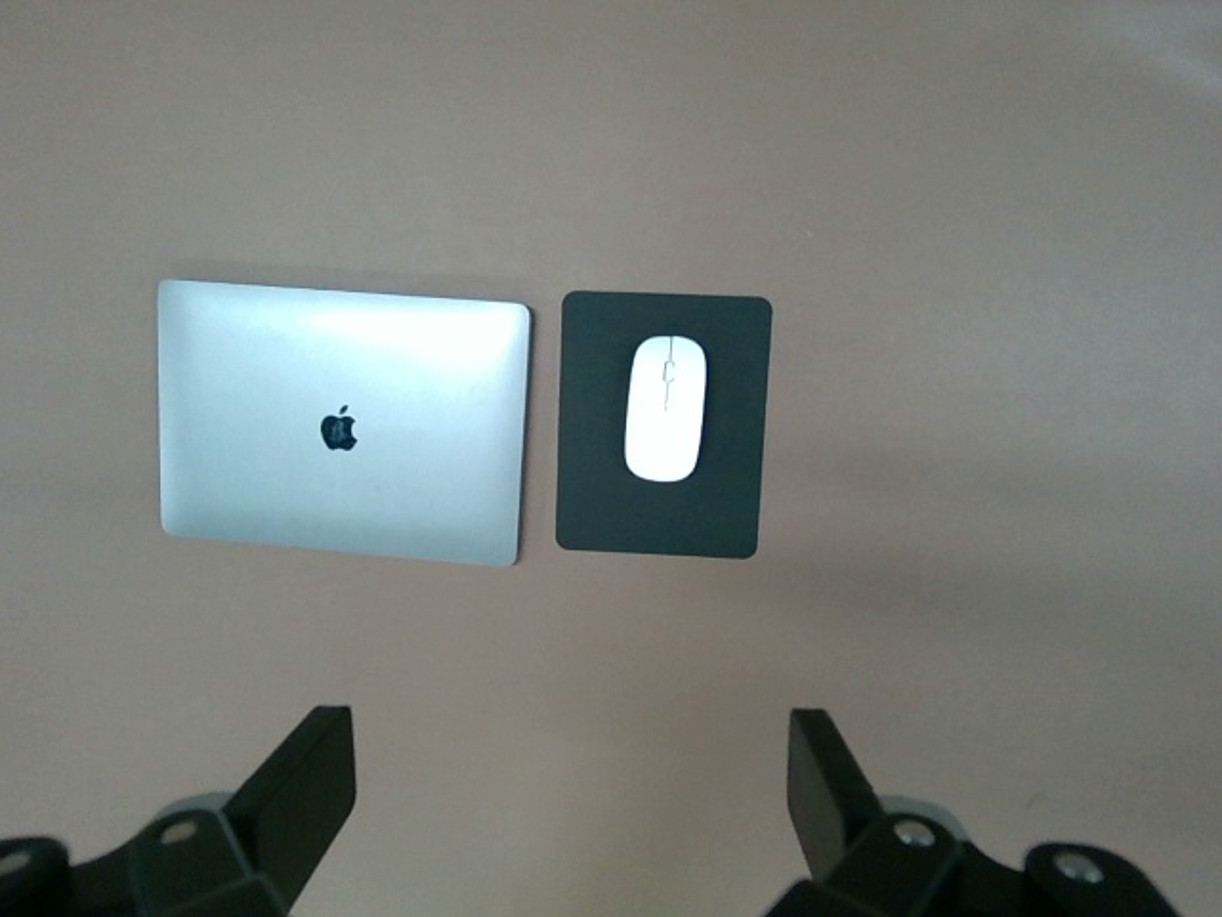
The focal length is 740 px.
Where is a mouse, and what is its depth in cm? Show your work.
Pixel: (663, 425)
Opposite edges: (658, 482), (672, 337)
Span in the image = sqrt((672 - 658)**2 + (482 - 337)**2) = 146 px
Actual span ~ 11.3 cm
Distance from the camera = focal length * actual span / span in the image = 740 * 11.3 / 146 = 57.3 cm
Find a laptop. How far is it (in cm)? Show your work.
Pixel: (337, 421)
Opposite edges: (158, 410), (524, 435)
Span in the image = sqrt((524 - 158)**2 + (435 - 410)**2) = 367 px
Actual span ~ 30.6 cm
Distance from the camera = focal length * actual span / span in the image = 740 * 30.6 / 367 = 61.7 cm
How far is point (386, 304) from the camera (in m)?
0.584
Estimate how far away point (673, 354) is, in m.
0.568
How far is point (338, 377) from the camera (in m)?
0.593
